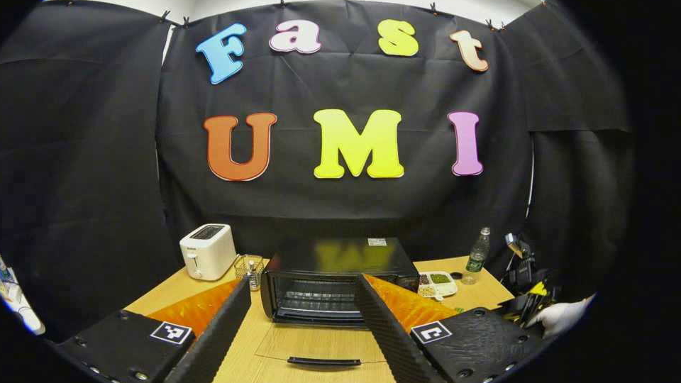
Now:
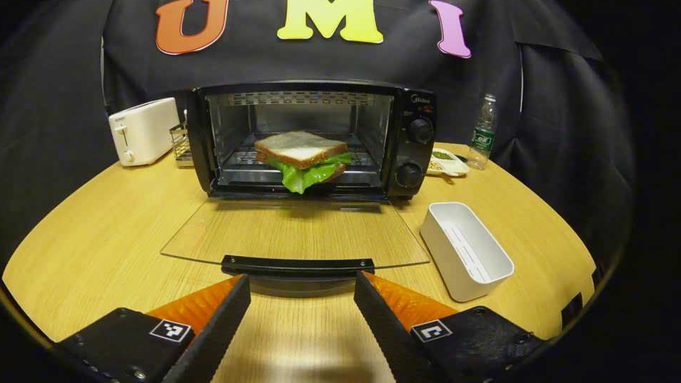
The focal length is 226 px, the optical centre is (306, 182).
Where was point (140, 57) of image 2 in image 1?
[194, 172]
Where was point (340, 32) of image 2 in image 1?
[367, 170]
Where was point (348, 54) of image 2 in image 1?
[373, 190]
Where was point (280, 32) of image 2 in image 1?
[316, 171]
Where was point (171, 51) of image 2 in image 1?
[223, 176]
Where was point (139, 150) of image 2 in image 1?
[207, 271]
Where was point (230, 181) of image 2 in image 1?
[285, 313]
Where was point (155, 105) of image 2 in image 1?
[218, 237]
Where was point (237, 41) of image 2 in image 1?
[279, 175]
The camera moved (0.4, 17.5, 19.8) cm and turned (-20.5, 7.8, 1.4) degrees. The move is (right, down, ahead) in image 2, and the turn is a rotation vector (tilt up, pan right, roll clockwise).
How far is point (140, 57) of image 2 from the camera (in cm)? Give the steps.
In image 1: (194, 172)
Lens distortion: too large to triangulate
Depth ≈ 48.8 cm
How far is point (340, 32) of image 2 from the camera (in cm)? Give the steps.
In image 1: (367, 170)
Lens distortion: too large to triangulate
Depth ≈ 51.8 cm
